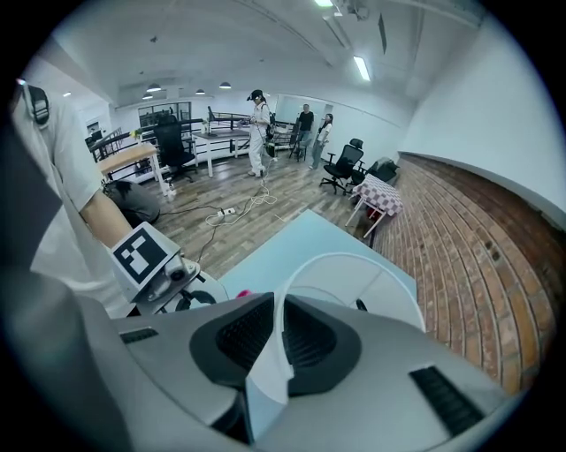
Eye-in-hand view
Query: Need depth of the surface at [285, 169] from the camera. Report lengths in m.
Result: 3.17 m
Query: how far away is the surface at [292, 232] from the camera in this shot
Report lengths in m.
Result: 0.65 m
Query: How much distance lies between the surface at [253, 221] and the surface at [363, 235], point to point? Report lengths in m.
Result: 1.71 m
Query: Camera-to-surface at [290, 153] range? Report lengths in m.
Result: 4.26 m
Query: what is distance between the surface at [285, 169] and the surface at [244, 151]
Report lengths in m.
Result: 1.31 m
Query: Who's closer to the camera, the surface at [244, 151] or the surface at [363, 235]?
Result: the surface at [363, 235]
